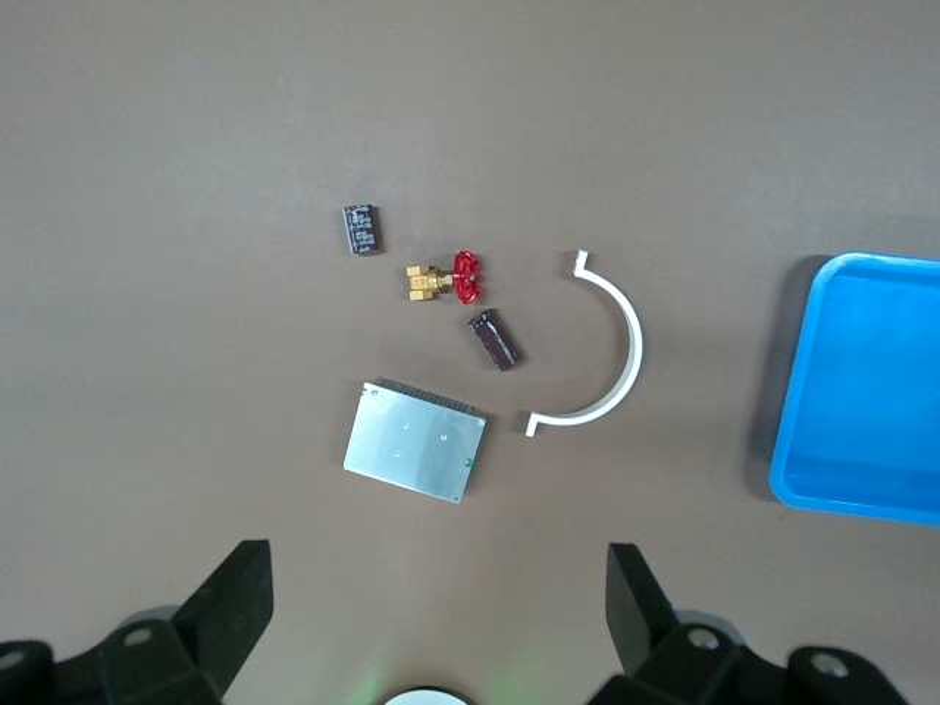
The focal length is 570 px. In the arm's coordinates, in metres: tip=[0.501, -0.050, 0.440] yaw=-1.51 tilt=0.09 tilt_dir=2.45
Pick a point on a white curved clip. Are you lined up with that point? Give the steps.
White curved clip: at (579, 417)
Where the gripper would land: (489, 356)
Error right in the image ≈ 0.092 m
Error up in the image ≈ -0.065 m
Image right, in the arm's axes = (cos(yaw), sin(yaw)) = (cos(-1.51), sin(-1.51)) = (0.061, -0.998)
Image up, in the arm's axes = (-sin(yaw), cos(yaw)) = (0.998, 0.061)
Move = error right · image right + error up · image up = 0.092 · (0.061, -0.998) + (-0.065) · (0.998, 0.061) = (-0.059, -0.096) m
Target = tip + move = (0.501, -0.050) + (-0.059, -0.096) = (0.442, -0.146) m
Length of the move = √((-0.059)² + (-0.096)²) = 0.113 m
Lined up (within 0.02 m)? 0.113 ≥ 0.02, so no
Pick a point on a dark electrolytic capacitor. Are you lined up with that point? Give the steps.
Dark electrolytic capacitor: at (488, 326)
Where the gripper would land: (489, 356)
Error right in the image ≈ -0.001 m
Error up in the image ≈ 0.030 m
Image right, in the arm's axes = (cos(yaw), sin(yaw)) = (cos(-1.51), sin(-1.51)) = (0.061, -0.998)
Image up, in the arm's axes = (-sin(yaw), cos(yaw)) = (0.998, 0.061)
Move = error right · image right + error up · image up = -0.001 · (0.061, -0.998) + 0.030 · (0.998, 0.061) = (0.030, 0.003) m
Target = tip + move = (0.501, -0.050) + (0.030, 0.003) = (0.531, -0.047) m
Length of the move = √(0.030² + 0.003²) = 0.030 m
Lined up (within 0.02 m)? 0.030 ≥ 0.02, so no
